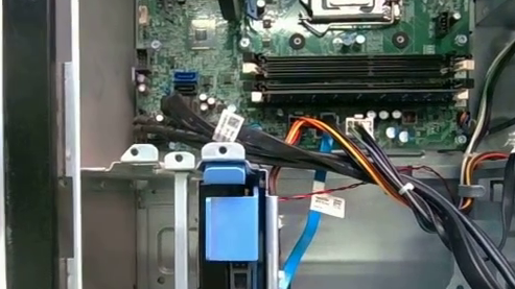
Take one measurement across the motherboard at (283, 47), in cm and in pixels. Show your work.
Actual size ≈ 24.2 cm
Edges: (137, 47), (470, 47)
Size in pixels = 470 - 137 = 333 px
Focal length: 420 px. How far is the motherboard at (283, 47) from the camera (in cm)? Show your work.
Depth = focal length · actual size / size in pixels = 420 · 24.2 / 333 = 30.5 cm
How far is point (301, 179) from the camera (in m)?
0.311
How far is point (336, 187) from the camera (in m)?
0.264
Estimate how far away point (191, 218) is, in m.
0.175
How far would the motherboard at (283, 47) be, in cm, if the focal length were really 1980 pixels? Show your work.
Depth = focal length · actual size / size in pixels = 1980 · 24.2 / 333 = 143.9 cm
